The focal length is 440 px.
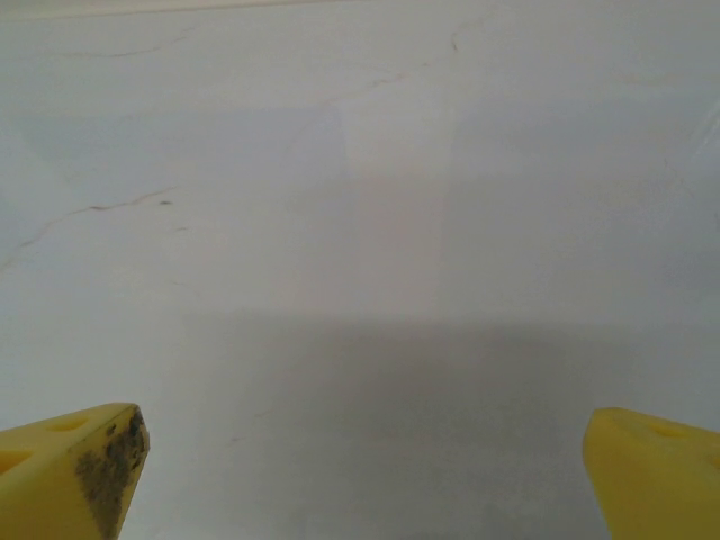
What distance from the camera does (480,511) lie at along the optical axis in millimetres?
146

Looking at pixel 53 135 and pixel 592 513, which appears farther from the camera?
pixel 53 135

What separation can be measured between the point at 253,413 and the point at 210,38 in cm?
30.3

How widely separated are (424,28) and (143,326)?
279 mm

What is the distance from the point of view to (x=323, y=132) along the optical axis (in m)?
0.265

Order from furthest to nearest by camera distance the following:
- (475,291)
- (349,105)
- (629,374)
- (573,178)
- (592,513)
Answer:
1. (349,105)
2. (573,178)
3. (475,291)
4. (629,374)
5. (592,513)

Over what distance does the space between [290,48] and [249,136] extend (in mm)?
99

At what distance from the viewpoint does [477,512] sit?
0.146 meters

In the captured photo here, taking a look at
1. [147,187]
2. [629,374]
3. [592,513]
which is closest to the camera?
[592,513]

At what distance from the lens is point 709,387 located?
0.162 m

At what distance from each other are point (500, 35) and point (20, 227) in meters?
0.328

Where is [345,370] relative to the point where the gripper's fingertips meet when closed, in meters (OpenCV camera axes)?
(-0.006, 0.007, 0.085)

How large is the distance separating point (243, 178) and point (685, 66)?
0.908 feet

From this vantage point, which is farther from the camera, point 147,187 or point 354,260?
point 147,187

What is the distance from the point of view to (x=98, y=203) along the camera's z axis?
0.249 m

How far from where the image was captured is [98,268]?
8.74 inches

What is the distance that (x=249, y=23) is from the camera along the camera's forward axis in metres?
0.353

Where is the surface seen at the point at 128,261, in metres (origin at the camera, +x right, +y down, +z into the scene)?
(-0.116, -0.004, 0.222)

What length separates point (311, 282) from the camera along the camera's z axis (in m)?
0.205

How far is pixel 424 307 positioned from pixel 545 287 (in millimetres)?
53

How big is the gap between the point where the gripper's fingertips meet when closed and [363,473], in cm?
7.3

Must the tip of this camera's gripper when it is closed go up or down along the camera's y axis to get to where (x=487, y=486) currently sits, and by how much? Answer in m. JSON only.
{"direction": "down", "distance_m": 0.040}

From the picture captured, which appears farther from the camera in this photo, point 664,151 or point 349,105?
point 349,105

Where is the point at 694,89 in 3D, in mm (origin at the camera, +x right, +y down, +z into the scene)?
(197, -106, 256)

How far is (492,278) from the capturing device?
19.7 centimetres

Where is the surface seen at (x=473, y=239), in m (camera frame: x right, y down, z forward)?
(0.055, -0.015, 0.210)

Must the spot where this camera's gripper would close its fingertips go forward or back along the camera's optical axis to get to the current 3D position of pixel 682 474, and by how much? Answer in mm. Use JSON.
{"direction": "back", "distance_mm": 27}
